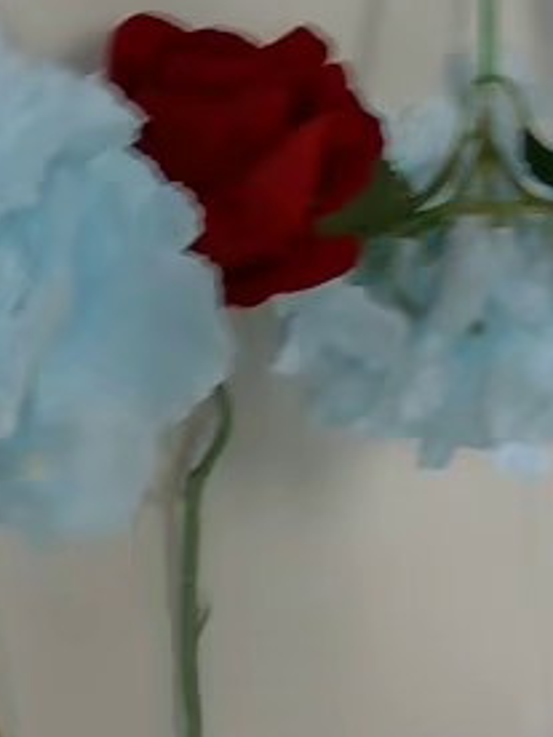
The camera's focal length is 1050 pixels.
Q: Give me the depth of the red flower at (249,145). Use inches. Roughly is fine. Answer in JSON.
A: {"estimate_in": 11}
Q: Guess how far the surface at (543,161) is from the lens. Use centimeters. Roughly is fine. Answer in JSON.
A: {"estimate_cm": 34}
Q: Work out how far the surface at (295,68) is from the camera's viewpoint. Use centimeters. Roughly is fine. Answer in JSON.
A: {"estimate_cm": 29}
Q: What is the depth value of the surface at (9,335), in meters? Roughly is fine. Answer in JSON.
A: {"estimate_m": 0.18}
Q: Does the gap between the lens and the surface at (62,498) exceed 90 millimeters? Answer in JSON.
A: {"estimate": true}
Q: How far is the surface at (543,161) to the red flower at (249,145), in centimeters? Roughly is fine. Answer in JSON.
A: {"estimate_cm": 11}
